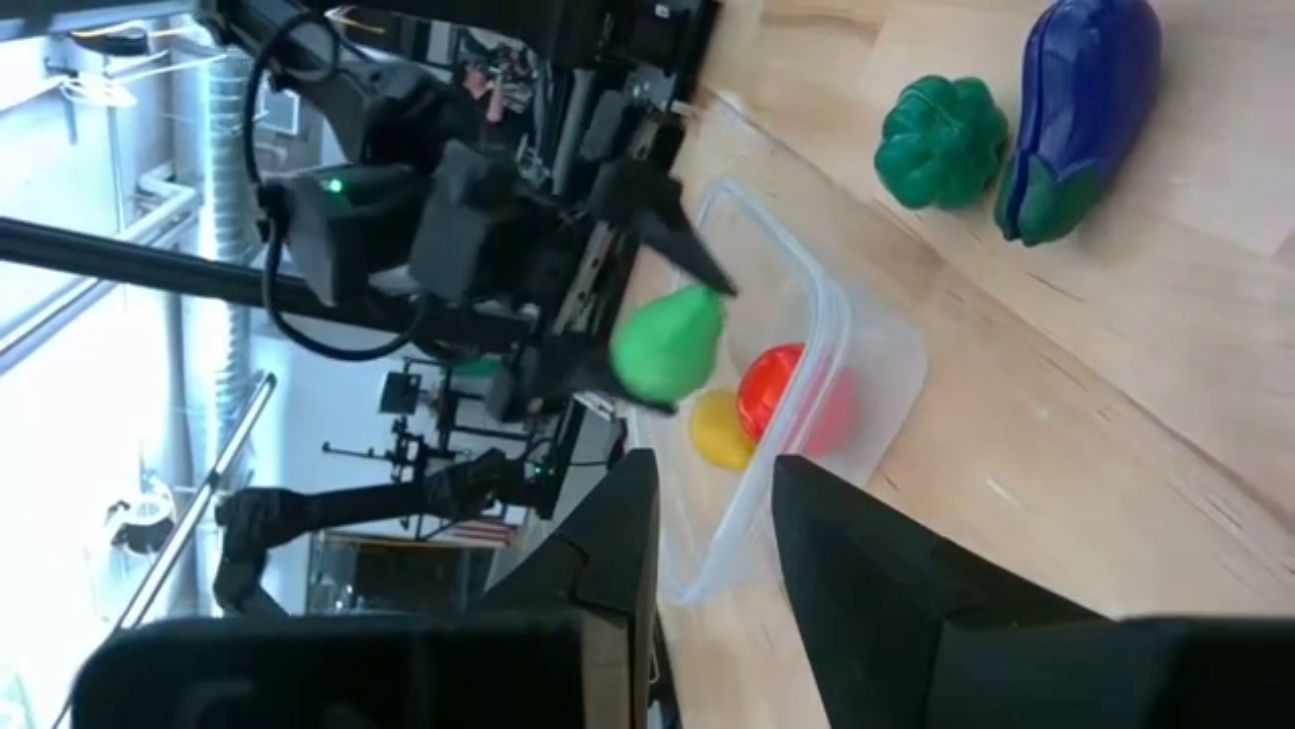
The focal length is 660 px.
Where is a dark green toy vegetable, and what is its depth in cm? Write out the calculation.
Location: (937, 158)
Edges: (940, 77), (940, 205)
Size in pixels = 205 - 77 = 128 px
Real size: about 4.6 cm
Distance = focal length * real size / size in pixels = 660 * 4.6 / 128 = 23.7 cm
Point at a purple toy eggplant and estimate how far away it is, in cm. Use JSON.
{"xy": [1095, 37], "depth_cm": 18.7}
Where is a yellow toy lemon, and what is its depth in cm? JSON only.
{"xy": [721, 442], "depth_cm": 37.1}
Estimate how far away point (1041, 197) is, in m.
0.20
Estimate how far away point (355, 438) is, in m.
4.62
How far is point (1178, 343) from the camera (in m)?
0.18
